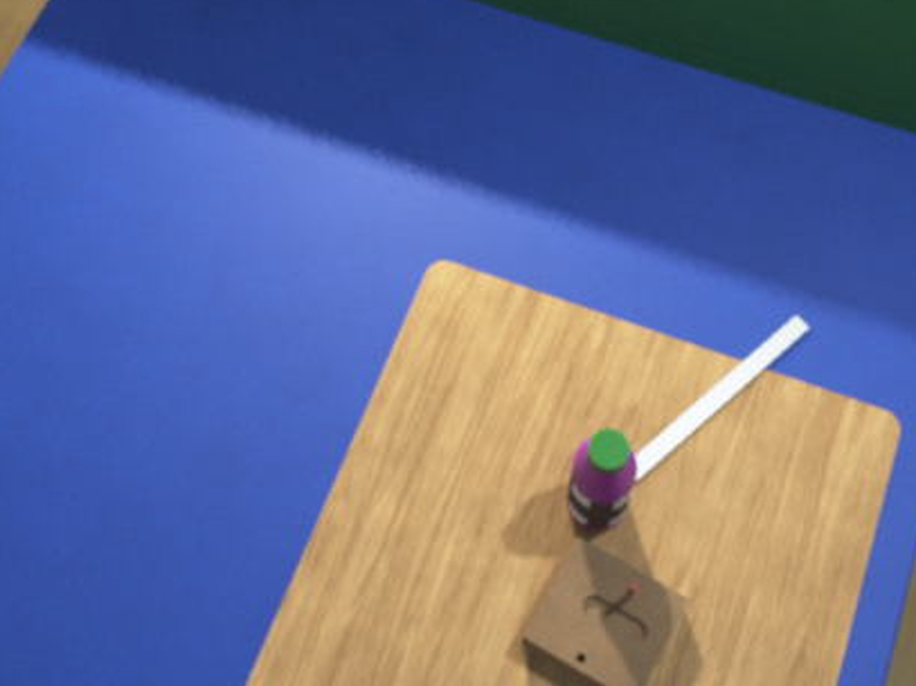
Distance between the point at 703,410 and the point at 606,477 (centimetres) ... 18.4
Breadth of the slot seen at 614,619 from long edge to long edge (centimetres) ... 1.8
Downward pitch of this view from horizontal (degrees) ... 69
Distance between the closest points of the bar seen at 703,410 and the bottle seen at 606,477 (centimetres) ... 1.0
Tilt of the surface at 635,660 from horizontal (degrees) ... 0
